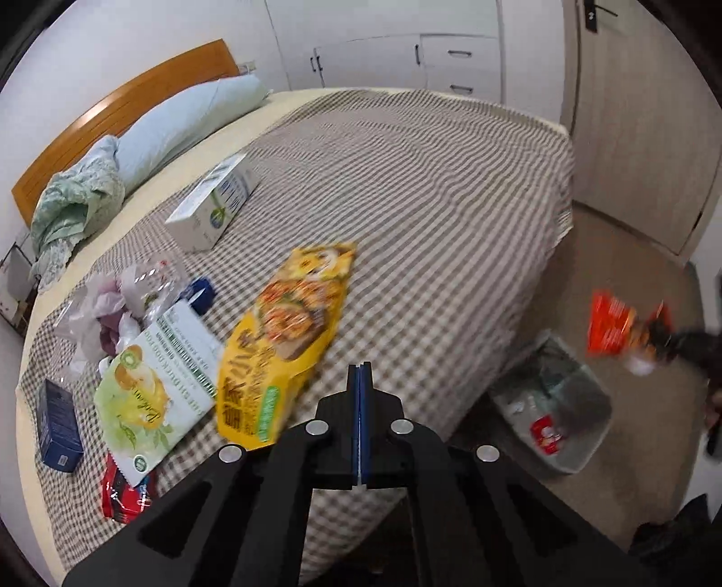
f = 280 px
**Depth reading at the bin @ [555, 402]?**
496 millimetres

**I need to know which is nearer the camera, the green-white pouch @ [154, 389] or the white carton @ [212, 203].**
the green-white pouch

**What is the true 3D distance from the checked bed @ [406, 181] to the green-white pouch @ [154, 389]?**
416 millimetres

**which is deeper the pillow @ [181, 127] or pixel [352, 417]**
the pillow @ [181, 127]

**The checked bed @ [406, 181]: less than 300 millimetres from camera? Reply YES or NO.**
NO

